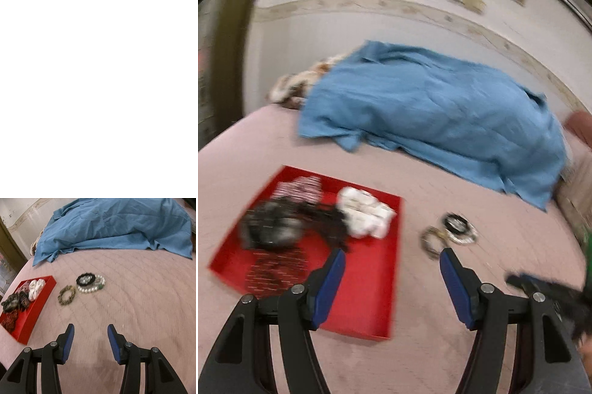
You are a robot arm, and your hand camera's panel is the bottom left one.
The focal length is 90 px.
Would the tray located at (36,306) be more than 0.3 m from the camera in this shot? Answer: no
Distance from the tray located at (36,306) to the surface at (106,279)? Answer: 0.216 m
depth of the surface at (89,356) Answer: 0.143 m
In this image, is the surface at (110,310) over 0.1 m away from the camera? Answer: yes
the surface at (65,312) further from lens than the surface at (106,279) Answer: no
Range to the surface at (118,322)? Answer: 0.176 m
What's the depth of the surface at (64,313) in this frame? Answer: 0.218 m
